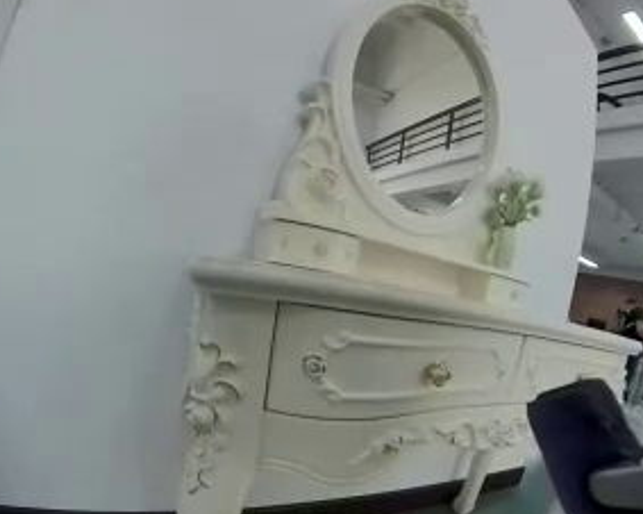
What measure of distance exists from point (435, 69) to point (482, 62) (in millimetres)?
166

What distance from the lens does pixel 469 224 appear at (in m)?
0.916

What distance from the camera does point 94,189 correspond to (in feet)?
2.138

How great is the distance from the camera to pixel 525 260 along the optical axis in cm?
106.8

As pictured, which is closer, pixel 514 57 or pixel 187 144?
pixel 187 144

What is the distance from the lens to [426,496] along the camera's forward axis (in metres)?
0.962

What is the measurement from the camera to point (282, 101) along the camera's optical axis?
0.790 m

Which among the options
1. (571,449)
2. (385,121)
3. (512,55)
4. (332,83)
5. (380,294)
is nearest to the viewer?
(571,449)

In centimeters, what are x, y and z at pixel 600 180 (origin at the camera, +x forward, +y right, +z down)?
(339.1, 318.1, -105.2)

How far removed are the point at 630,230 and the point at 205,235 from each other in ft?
20.212

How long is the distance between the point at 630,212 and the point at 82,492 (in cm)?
588.1

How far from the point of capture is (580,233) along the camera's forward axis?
1204 mm

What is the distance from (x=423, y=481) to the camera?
3.187 ft

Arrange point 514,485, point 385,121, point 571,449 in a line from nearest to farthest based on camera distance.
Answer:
point 571,449
point 385,121
point 514,485

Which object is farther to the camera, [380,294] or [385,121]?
[385,121]

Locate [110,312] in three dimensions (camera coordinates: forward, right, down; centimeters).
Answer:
(65.7, -44.9, 10.0)

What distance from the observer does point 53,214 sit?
2.036 ft

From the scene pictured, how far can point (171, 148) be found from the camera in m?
0.707

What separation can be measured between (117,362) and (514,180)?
108.6cm

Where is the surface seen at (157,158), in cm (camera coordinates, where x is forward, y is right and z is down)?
(69.8, -33.8, -21.8)

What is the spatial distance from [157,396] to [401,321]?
0.611m

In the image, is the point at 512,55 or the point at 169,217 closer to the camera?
the point at 169,217

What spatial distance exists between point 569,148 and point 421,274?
921 millimetres
